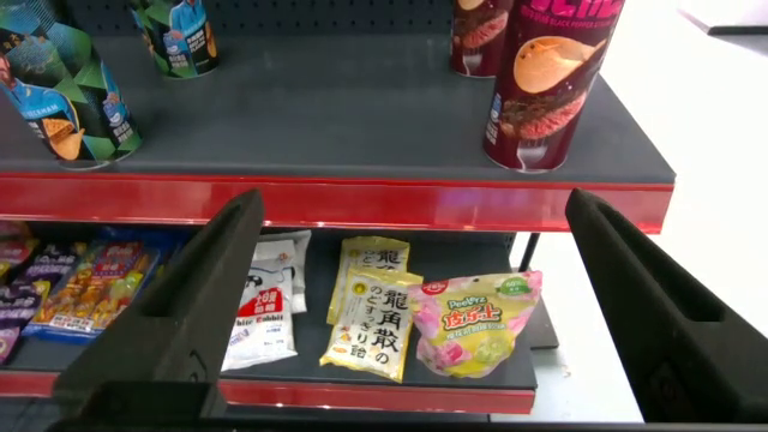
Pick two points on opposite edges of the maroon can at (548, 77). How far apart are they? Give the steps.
True span ≈ 5.7 cm
Opposite edges: (503, 61), (587, 92)
Span in the image = √((587 - 503)² + (92 - 61)²) = 90 px
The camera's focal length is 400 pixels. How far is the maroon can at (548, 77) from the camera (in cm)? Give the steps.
Distance from the camera = focal length · true span / span in the image = 400 · 5.7 / 90 = 25.3 cm
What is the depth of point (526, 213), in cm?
30.7
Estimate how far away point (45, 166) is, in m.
0.318
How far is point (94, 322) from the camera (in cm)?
65.8
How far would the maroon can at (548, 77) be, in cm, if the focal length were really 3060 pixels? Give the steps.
Distance from the camera = focal length · true span / span in the image = 3060 · 5.7 / 90 = 193.8 cm
